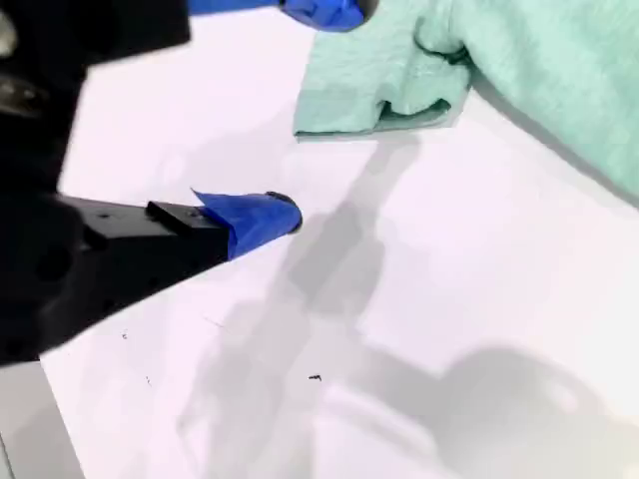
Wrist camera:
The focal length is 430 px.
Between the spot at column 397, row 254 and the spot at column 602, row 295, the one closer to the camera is the spot at column 602, row 295.
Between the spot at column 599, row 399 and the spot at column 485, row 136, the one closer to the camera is the spot at column 599, row 399.
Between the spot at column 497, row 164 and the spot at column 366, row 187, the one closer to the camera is the spot at column 497, row 164.
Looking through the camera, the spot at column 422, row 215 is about 14.1 centimetres away.
